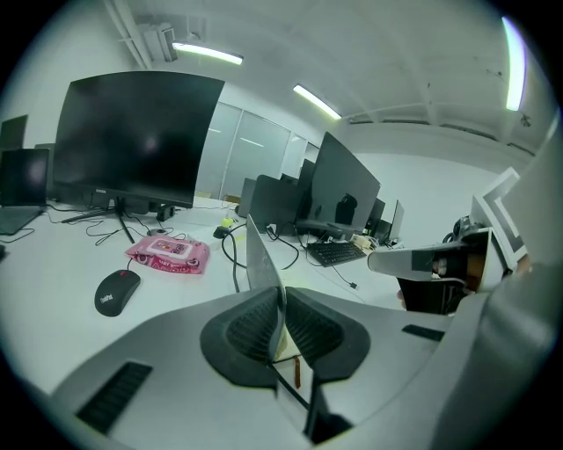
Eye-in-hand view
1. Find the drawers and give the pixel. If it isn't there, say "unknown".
unknown
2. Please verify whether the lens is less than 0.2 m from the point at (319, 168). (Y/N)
N
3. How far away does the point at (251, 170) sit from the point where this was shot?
2.936 m
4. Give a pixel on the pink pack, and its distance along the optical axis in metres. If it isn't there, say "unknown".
(170, 254), 0.236 m
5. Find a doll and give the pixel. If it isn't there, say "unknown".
unknown
